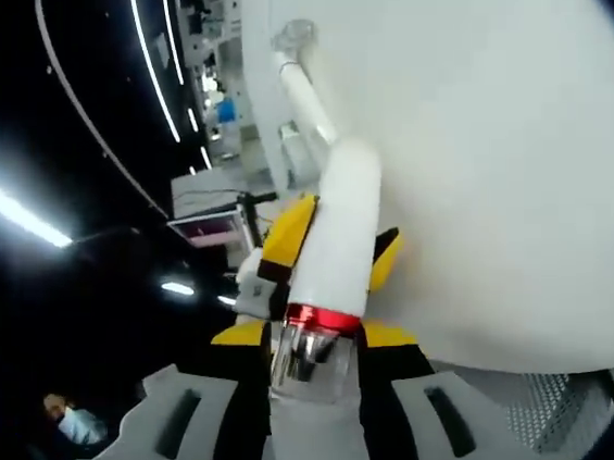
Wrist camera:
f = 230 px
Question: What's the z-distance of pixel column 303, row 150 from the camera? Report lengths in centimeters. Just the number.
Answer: 31.8

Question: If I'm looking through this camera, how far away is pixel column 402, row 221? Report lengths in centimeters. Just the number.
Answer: 16.1

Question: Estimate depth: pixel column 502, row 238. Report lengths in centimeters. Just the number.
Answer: 8.0

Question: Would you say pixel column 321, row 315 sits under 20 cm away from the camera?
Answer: Yes

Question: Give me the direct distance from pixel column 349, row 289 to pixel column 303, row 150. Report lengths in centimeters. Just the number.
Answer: 25.6

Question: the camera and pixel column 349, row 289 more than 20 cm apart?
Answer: No

